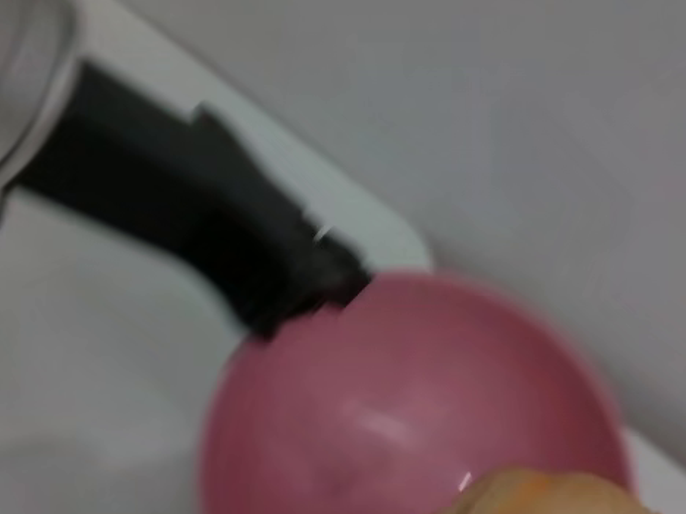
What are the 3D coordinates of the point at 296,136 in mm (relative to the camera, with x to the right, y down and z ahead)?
(-33, -87, 648)

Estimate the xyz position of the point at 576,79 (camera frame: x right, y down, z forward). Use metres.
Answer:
(0.121, -0.091, 0.458)

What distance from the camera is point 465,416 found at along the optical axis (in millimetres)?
450

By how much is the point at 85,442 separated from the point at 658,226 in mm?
308

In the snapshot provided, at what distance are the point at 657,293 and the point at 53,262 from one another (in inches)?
13.31

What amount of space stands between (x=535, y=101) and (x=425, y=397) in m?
0.171

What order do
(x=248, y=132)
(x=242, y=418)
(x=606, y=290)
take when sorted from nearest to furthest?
(x=242, y=418) → (x=606, y=290) → (x=248, y=132)

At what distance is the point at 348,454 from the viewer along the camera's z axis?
440 mm

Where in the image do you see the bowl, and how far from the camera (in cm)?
[402,434], 45.1 cm

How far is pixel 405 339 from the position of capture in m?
0.450

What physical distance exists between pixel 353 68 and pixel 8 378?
0.282 metres

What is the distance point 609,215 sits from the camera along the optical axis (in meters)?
0.478

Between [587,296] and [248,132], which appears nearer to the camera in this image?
[587,296]

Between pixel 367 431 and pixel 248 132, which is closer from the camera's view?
pixel 367 431

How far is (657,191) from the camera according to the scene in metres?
0.450

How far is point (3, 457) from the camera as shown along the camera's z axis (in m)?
0.423

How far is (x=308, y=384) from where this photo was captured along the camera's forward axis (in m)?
0.438

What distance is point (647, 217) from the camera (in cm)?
46.1
